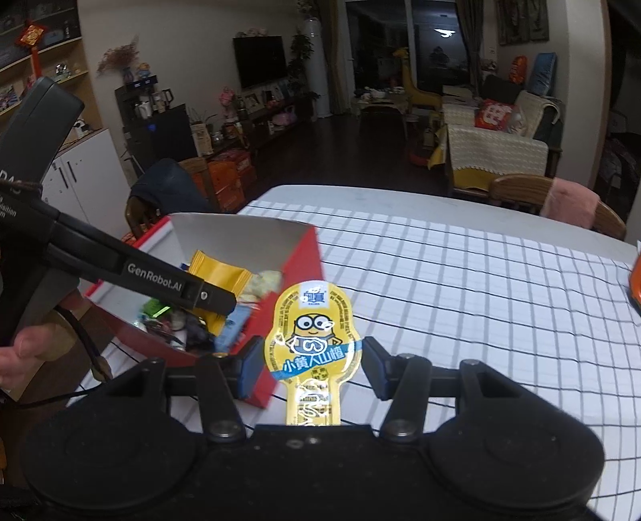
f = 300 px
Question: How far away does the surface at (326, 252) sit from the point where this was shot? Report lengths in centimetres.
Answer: Roughly 50.5 cm.

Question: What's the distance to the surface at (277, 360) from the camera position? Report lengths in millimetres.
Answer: Its depth is about 141 mm.

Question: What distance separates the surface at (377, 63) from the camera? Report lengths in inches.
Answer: About 150.2 in.

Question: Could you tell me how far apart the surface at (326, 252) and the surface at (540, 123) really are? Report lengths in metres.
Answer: They're about 1.928 m apart.

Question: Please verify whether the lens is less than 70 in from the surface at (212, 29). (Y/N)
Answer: N

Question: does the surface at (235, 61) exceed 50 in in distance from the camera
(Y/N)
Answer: Y

